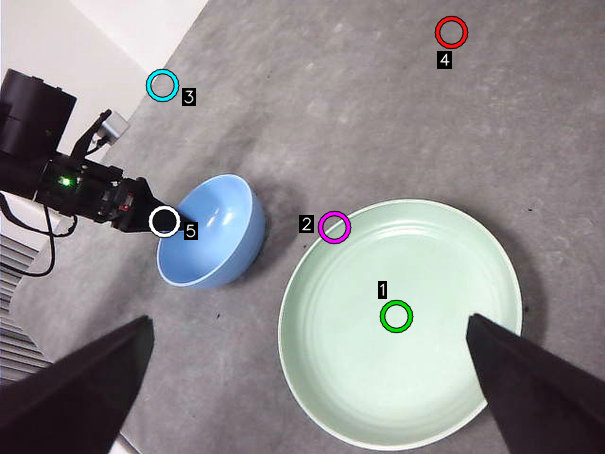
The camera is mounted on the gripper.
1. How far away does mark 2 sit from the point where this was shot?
~39.8 centimeters
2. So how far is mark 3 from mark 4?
~56.8 centimeters
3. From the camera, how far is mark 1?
~35.1 centimeters
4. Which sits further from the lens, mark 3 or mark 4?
Mark 3
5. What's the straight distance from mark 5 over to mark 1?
~27.7 centimeters
